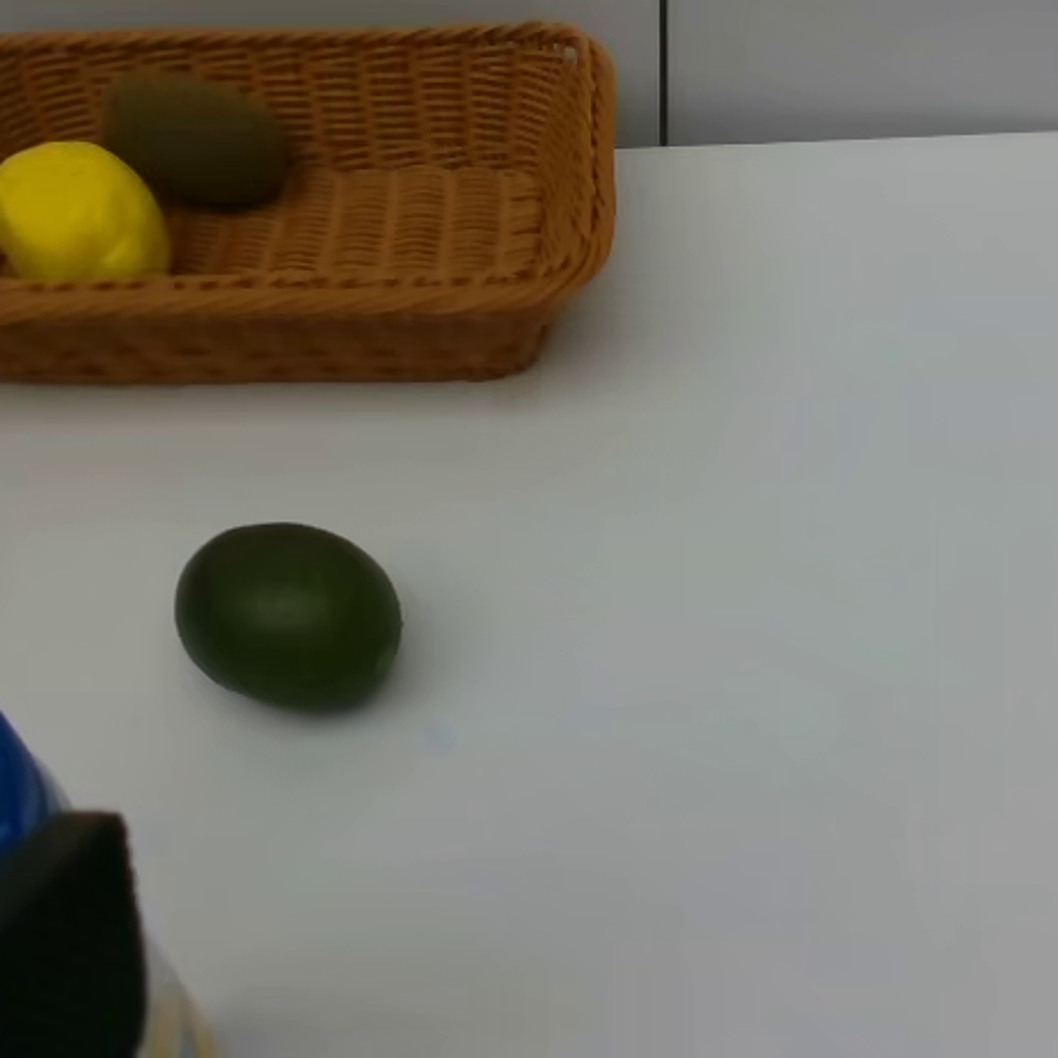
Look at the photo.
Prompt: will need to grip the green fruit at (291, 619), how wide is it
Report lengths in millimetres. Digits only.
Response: 72

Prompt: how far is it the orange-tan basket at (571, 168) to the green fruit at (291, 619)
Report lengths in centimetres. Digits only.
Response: 26.4

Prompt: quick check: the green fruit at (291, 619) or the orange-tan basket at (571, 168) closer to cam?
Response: green fruit

